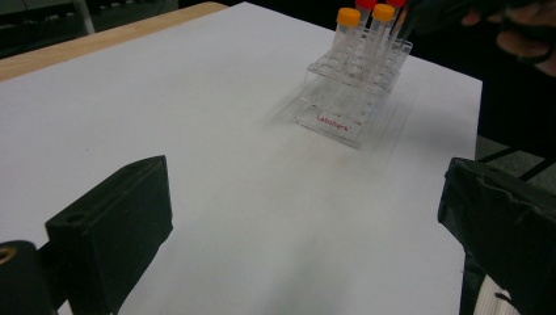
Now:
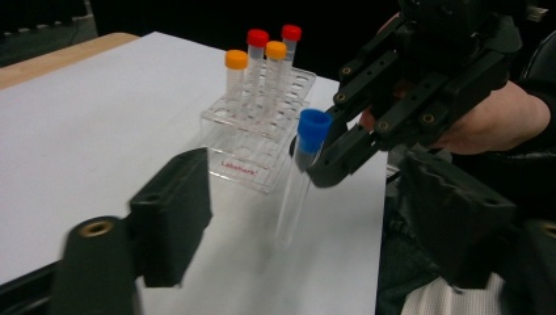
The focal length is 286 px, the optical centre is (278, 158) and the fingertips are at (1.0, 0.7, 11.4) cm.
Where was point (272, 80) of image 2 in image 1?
[374, 43]
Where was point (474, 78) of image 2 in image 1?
out of view
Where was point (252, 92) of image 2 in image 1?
[354, 52]
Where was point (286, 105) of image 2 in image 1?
[385, 69]
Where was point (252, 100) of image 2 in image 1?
[353, 60]
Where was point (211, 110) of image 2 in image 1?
[317, 65]
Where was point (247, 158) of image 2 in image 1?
[343, 113]
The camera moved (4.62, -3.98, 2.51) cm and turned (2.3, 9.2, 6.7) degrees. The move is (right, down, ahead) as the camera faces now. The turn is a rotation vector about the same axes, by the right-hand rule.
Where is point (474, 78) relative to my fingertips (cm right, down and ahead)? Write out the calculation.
Match in image 1: out of view, so can't triangulate
Depth: about 14.4 cm
Right of the camera = (x - centre x) * depth / focal length = (474 - 278) * 14.4 / 286 = 9.9 cm
Down from the camera = (y - centre y) * depth / focal length = (78 - 158) * 14.4 / 286 = -4.0 cm
Offset = (right, down, depth) - fingertips = (9.9, -4.0, 14.4) - (1.0, 0.7, 11.4) = (8.9, -4.7, 3.0) cm
Is that point where the fingertips would close? no
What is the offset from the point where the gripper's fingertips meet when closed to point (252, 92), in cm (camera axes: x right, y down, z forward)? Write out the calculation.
Match in image 1: (354, 52)
Lens distortion: small
With the camera's turn undone = (354, 52) rotated by (-2.3, -9.2, -6.7) degrees = (294, 62)
Parallax in x = 294 - 252 = 42 px
Pixels from centre = 294 - 278 = 16 px
Depth = (focal length * move right - pixels from centre * move ahead) / parallax = (286 * 4.62 - 16 * 2.51) / 42 = (1321.32 - 40.16) / 42 = 1281.16 / 42 = 30.5 cm
Right of the camera = (x - centre x) * depth / focal length = (252 - 278) * 30.5 / 286 = -2.8 cm
Down from the camera = (y - centre y) * depth / focal length = (92 - 158) * 30.5 / 286 = -7.0 cm
Offset = (right, down, depth) - fingertips = (-2.8, -7.0, 30.5) - (1.0, 0.7, 11.4) = (-3.8, -7.7, 19.1) cm
Is that point where the fingertips would close? no
